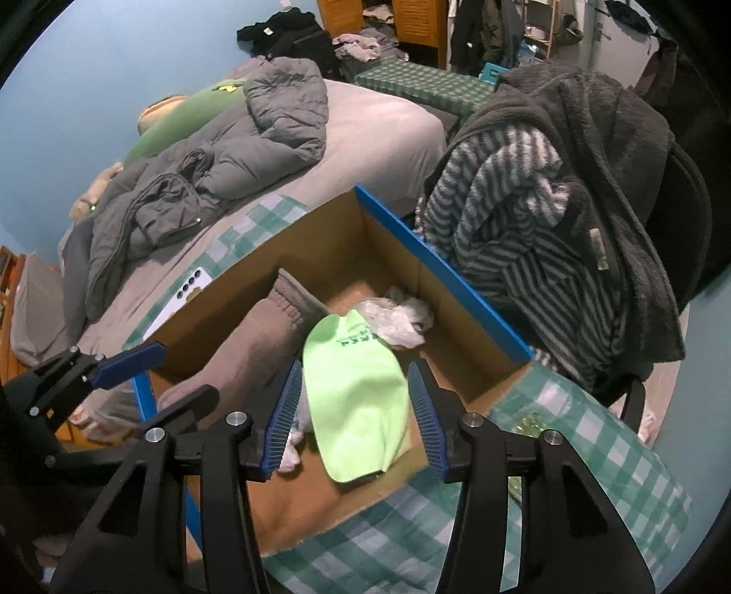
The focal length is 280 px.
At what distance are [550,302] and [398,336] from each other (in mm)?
328

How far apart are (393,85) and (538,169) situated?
4.680ft

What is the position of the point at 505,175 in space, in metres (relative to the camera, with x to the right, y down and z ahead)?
(0.192, -0.152, 0.298)

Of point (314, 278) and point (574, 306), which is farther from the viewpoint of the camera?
point (574, 306)

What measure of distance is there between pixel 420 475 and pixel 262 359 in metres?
0.19

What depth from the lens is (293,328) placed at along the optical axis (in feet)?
0.83

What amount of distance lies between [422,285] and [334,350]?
4.07 inches

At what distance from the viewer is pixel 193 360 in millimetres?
294

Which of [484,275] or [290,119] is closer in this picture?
[484,275]

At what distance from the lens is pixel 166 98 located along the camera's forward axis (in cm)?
108.8

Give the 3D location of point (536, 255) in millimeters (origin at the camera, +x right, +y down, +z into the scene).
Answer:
(303, -67, 394)

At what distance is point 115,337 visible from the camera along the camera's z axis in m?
0.70

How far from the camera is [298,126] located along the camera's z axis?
778 millimetres

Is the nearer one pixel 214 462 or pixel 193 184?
pixel 214 462

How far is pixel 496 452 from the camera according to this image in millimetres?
67

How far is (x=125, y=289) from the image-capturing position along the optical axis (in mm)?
799

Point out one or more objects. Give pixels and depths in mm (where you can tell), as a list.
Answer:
- dark fleece [594, 151]
- striped garment [498, 201]
- lime-green sock [360, 402]: 239 mm
- chair [685, 220]
- crumpled white plastic bag [397, 320]: 264 mm
- green-and-white checked cloth [388, 539]

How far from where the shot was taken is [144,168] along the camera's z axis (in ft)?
3.24
